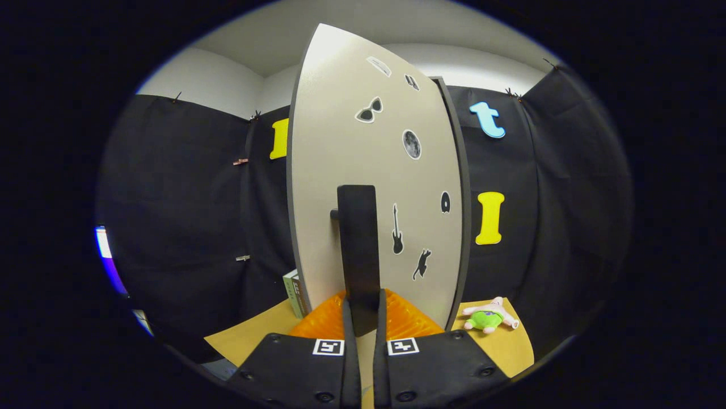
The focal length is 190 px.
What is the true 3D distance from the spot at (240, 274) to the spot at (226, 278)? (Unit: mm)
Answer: 115 millimetres
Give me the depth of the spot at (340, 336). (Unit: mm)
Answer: 74 millimetres
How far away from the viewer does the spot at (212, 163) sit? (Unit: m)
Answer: 0.783 metres
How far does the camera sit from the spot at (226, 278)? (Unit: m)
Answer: 0.770 metres
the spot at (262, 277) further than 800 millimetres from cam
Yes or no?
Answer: yes
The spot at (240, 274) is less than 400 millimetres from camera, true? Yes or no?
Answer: no
